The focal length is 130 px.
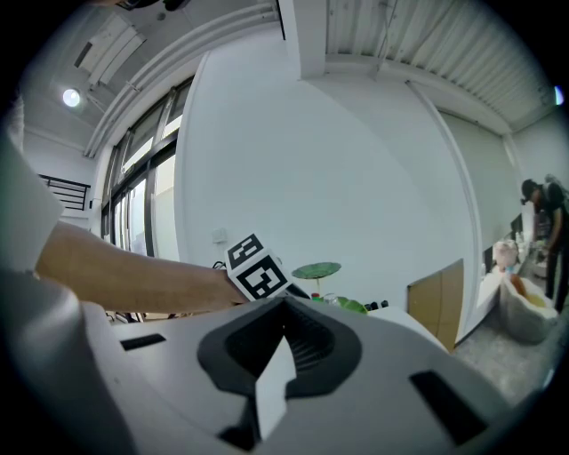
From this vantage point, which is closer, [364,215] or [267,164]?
[364,215]

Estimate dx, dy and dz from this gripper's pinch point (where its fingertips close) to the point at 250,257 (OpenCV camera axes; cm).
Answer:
(-3.8, -1.8, 5.9)

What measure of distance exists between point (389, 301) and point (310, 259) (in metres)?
0.57

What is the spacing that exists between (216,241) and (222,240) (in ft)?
0.15

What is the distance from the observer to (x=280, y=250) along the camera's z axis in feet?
2.40

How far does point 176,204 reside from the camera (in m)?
0.83

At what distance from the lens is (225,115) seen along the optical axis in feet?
2.71

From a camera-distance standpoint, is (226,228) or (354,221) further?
(226,228)

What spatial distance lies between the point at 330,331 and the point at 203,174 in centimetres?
107.2

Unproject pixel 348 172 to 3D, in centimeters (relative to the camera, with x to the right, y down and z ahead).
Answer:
(36.2, -32.6, 69.6)

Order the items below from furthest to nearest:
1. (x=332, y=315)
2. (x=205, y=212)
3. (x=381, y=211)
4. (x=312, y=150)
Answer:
(x=205, y=212), (x=312, y=150), (x=381, y=211), (x=332, y=315)

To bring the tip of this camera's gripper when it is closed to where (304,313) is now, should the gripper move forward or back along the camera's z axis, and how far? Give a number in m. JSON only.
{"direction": "back", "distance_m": 0.027}

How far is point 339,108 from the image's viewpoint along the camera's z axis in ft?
2.35

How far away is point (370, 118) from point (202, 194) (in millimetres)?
1285

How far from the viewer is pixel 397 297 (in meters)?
0.62

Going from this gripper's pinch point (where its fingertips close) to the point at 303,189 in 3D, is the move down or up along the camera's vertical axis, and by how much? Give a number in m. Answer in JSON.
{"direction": "up", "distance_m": 0.275}

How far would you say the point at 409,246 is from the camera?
0.63 m

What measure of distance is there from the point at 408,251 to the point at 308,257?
61.0cm

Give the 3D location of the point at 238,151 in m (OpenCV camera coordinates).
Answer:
(-0.311, -0.518, 0.791)

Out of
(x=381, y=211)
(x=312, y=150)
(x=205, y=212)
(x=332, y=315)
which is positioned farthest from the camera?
(x=205, y=212)

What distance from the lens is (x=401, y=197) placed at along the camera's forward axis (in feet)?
2.13

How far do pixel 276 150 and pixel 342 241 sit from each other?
2.165ft

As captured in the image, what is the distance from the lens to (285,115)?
760 mm

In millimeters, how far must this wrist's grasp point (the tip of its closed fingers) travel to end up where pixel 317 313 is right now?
40

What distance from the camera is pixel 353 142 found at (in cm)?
69.8

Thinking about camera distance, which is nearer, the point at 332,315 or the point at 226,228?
the point at 332,315

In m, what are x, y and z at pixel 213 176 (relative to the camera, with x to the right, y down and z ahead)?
(-0.484, -0.359, 0.809)
